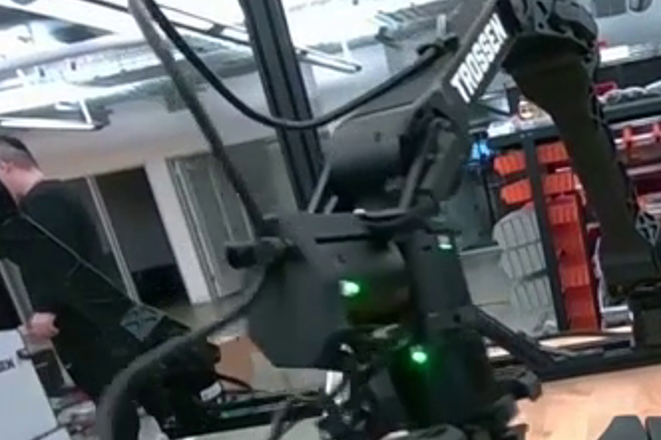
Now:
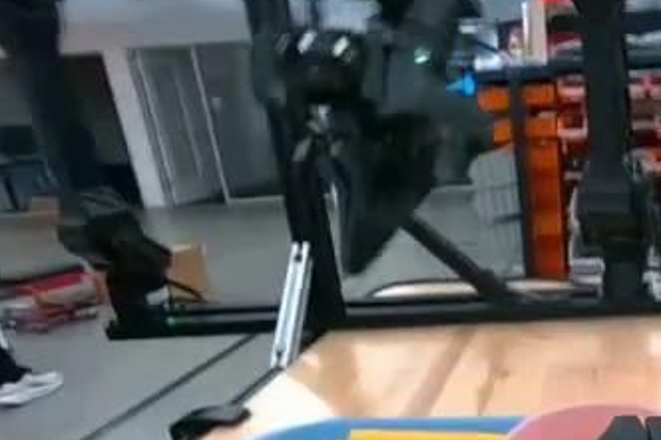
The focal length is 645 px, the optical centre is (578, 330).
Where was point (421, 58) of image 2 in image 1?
moved
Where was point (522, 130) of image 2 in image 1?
[540, 188]
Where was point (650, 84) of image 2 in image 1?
[659, 130]
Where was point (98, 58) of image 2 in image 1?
[142, 169]
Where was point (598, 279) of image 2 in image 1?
[628, 329]
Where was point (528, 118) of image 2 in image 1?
[545, 176]
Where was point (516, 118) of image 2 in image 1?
[534, 177]
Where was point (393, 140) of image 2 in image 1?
moved
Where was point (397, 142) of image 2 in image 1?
moved
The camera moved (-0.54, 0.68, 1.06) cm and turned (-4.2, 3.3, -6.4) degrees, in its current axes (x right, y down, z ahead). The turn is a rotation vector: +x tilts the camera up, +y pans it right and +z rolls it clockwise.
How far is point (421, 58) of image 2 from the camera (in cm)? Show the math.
In image 1: it moved, so can't triangulate
Estimated depth ≈ 38.2 cm
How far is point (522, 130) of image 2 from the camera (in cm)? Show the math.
In image 1: (540, 188)
Lens distortion: small
Corrected for the turn = (540, 188) rotated by (4.2, -3.3, 6.4) degrees = (521, 131)
Shift in x = 521 − 522 = -1 px, too small to triangulate
Estimated depth ≈ 266.5 cm
